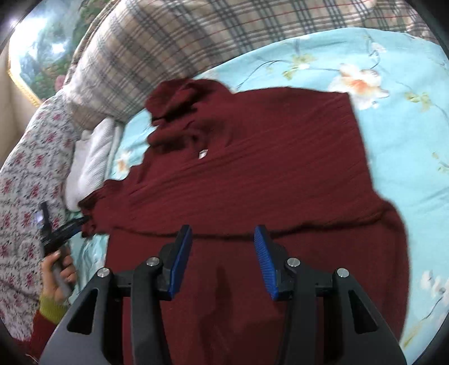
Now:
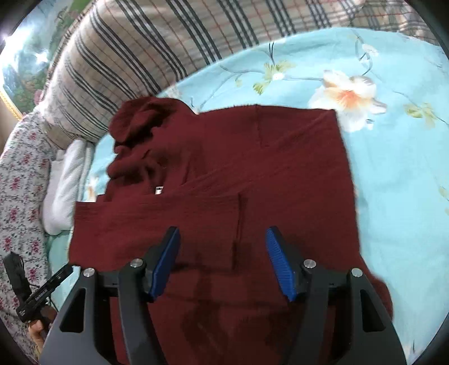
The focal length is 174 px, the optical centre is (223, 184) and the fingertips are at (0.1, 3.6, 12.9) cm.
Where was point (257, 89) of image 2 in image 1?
[287, 75]
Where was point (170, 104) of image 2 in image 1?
[208, 84]
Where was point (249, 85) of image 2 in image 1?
[278, 72]
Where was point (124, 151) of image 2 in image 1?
[164, 123]
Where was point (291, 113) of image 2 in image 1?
[315, 94]
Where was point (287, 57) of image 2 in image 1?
[310, 51]
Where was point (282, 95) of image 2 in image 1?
[307, 81]
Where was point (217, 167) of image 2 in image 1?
[253, 135]
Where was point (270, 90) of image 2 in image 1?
[297, 76]
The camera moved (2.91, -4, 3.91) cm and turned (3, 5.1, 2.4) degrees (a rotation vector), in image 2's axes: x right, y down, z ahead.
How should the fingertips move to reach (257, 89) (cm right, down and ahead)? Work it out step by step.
Same point in image 1: (287, 75)
Lens distortion: too large to triangulate
Depth by eye ≈ 21.3 cm
Right of the camera ≈ 4.8 cm
Down from the camera ≈ -13.4 cm
From the fingertips = (right, down, depth) - fingertips = (4.8, -13.4, 21.3) - (0.1, 3.6, 12.9) = (4.7, -17.0, 8.4) cm
If I closed now, would that point be between the fingertips? no
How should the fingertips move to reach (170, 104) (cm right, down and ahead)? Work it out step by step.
Same point in image 1: (208, 84)
Lens distortion: too large to triangulate
Depth by eye ≈ 26.8 cm
Right of the camera ≈ -9.2 cm
Down from the camera ≈ -14.0 cm
From the fingertips = (right, down, depth) - fingertips = (-9.2, -14.0, 26.8) - (0.1, 3.6, 12.9) = (-9.3, -17.6, 13.9) cm
If I closed now, would that point be between the fingertips? no
